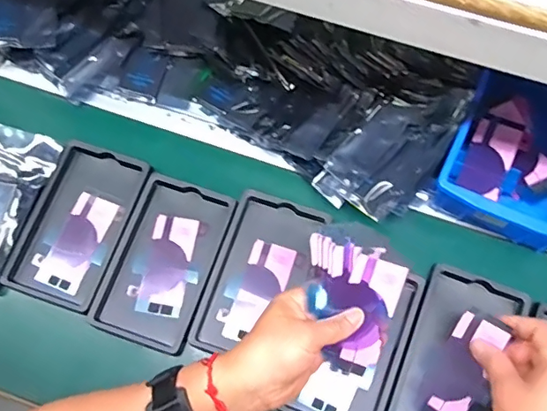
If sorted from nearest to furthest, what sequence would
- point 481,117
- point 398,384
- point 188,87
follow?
point 398,384
point 481,117
point 188,87

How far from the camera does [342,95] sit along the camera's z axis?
51.1 centimetres

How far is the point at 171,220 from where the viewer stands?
506 mm

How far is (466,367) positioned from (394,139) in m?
0.217

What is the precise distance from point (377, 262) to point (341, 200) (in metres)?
0.088

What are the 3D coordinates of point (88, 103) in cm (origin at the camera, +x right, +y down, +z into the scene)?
(-19.8, -10.7, 55.7)

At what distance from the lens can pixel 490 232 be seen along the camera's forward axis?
1.615 feet

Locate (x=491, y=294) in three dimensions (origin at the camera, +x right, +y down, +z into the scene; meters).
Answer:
(0.206, 0.084, 0.463)

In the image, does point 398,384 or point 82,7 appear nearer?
point 398,384

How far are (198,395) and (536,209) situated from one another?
1.201 ft

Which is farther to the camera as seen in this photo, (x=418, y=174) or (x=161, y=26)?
(x=161, y=26)

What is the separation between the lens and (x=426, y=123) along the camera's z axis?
47.3 centimetres

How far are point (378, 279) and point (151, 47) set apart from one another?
0.356 metres

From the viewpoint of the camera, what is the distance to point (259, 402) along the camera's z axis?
0.366m

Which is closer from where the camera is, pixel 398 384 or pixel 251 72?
pixel 398 384

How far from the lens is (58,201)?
513 millimetres

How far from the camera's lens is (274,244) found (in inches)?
19.32

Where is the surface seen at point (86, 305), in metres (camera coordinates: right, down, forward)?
(-0.174, 0.093, 0.465)

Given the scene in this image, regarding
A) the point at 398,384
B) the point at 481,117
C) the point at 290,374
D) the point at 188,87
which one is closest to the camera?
the point at 290,374

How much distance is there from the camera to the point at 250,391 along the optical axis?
35.7 cm

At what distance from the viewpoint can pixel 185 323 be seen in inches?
18.03

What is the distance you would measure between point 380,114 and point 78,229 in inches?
12.48

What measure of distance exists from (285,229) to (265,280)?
2.15 inches
